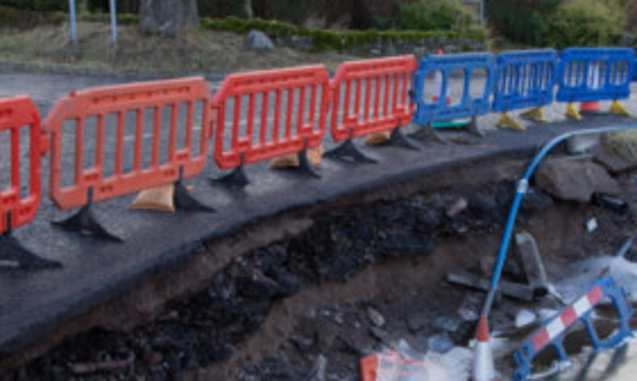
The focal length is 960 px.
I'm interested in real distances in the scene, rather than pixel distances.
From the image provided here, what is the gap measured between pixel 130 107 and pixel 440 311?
3265 mm

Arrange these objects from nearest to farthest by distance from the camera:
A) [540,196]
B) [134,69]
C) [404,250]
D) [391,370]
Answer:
[391,370] → [404,250] → [540,196] → [134,69]

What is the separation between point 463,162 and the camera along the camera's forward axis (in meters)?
9.40

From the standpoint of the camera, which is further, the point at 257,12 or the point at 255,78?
the point at 257,12

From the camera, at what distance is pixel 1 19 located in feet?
82.0

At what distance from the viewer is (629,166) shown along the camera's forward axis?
10.9 m

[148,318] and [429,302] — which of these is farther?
[429,302]

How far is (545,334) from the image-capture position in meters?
7.28

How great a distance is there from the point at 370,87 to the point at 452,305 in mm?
2342

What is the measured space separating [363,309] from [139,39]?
11.6m

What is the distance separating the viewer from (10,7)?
24861mm

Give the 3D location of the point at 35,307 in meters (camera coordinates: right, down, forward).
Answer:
(-1.45, 0.61, 5.09)

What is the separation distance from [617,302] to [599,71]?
18.1 feet

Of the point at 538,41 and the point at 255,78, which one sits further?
the point at 538,41

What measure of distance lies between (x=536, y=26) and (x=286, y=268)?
1798 cm

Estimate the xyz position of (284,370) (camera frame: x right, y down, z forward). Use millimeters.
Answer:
(-220, 1199, 6374)

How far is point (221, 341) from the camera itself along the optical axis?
604 cm

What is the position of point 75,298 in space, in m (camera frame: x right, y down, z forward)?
(-1.28, 0.58, 5.24)

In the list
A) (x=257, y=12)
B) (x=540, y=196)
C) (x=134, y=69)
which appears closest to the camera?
(x=540, y=196)

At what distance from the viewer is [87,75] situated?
16.4 meters

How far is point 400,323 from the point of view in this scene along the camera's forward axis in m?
7.72

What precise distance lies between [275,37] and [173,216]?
42.1ft

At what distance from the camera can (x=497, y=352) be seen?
7601mm
